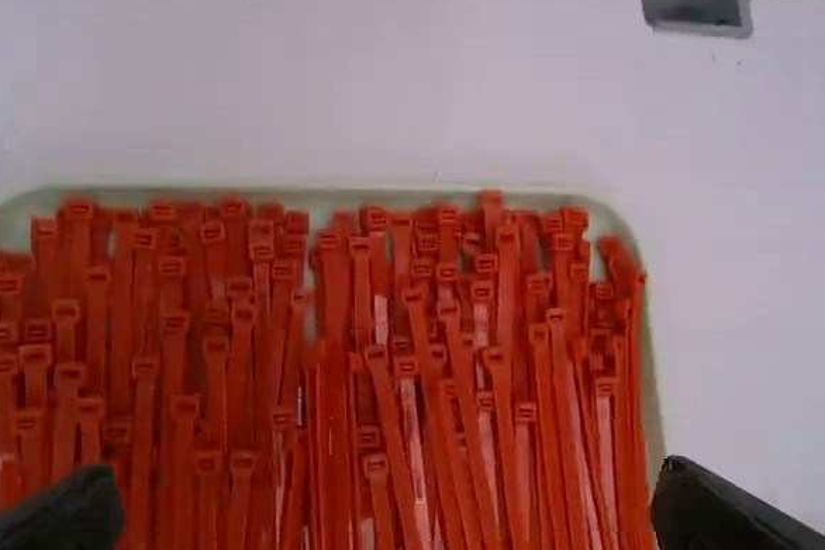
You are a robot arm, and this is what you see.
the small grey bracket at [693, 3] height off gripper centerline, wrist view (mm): 82 up
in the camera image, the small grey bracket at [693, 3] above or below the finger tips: above
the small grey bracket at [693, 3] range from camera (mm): 299
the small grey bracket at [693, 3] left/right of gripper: right
